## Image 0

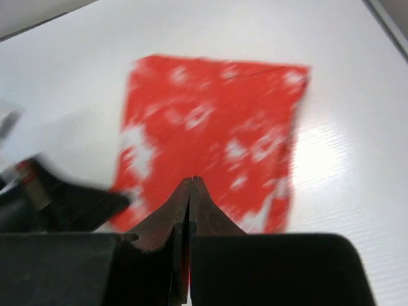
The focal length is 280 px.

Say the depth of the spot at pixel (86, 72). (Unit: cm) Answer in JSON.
{"answer_cm": 45.8}
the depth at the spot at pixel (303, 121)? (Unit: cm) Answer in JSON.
{"answer_cm": 35.9}
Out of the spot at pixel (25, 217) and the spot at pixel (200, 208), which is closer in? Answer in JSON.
{"answer": "spot at pixel (200, 208)"}
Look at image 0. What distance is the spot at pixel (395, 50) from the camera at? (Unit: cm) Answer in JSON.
{"answer_cm": 36.3}
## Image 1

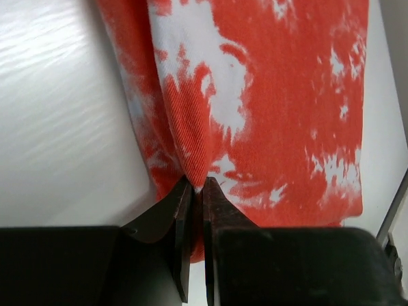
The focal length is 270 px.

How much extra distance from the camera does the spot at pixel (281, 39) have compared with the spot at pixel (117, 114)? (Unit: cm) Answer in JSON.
{"answer_cm": 4.0}
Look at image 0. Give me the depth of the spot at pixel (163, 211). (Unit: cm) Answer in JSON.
{"answer_cm": 9.9}
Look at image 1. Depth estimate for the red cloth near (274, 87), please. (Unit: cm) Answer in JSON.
{"answer_cm": 17.5}
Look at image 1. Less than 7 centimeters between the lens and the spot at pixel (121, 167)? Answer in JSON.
{"answer": false}
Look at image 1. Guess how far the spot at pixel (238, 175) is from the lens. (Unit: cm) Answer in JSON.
{"answer_cm": 14.7}
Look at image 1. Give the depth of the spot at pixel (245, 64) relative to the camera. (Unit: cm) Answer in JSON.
{"answer_cm": 15.8}
